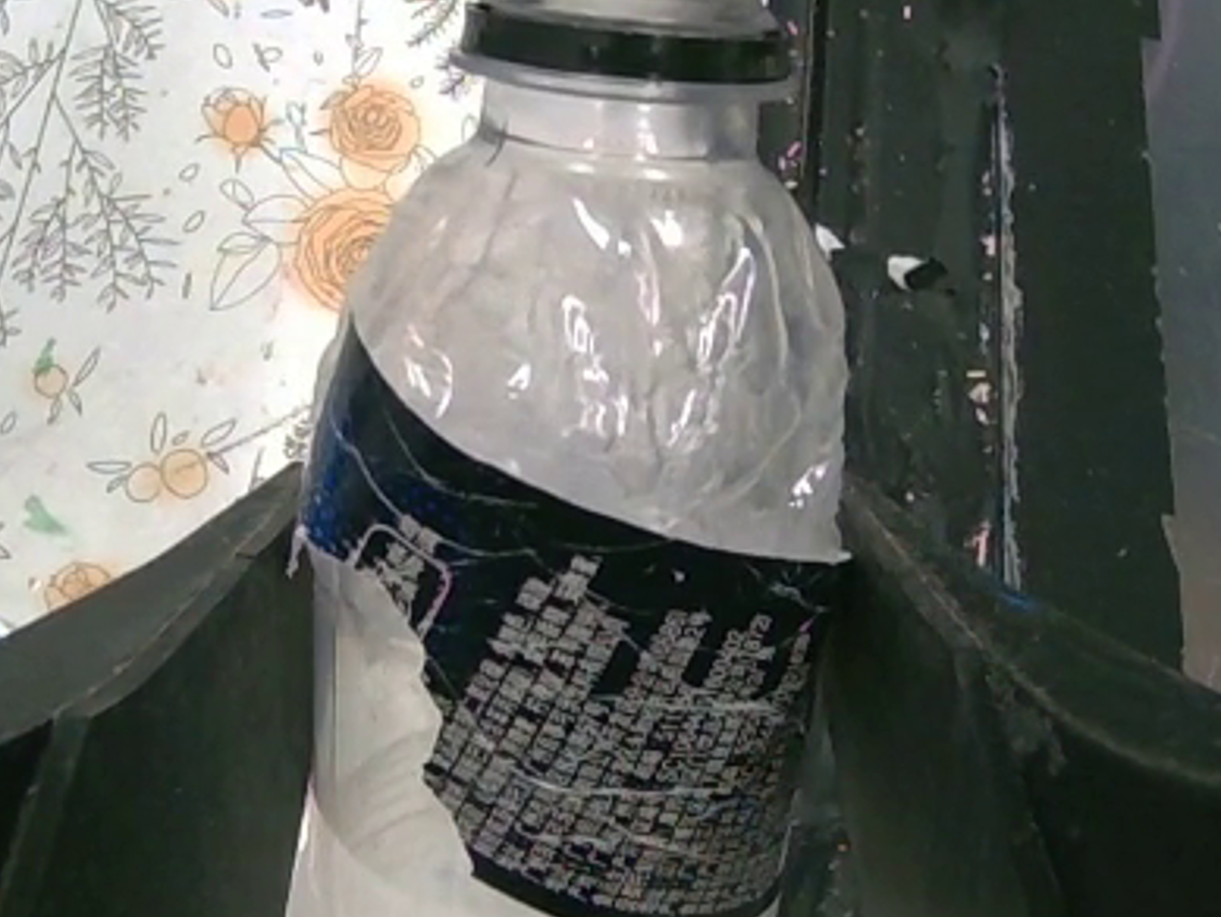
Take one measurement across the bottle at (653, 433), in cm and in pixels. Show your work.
Physical size: about 4.7 cm
Endpoints: (318, 415), (838, 443)
Apparent size = sqrt((838 - 318)^2 + (443 - 415)^2) = 521 px
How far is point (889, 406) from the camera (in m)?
0.367
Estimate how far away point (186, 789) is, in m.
0.094
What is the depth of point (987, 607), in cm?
10.0
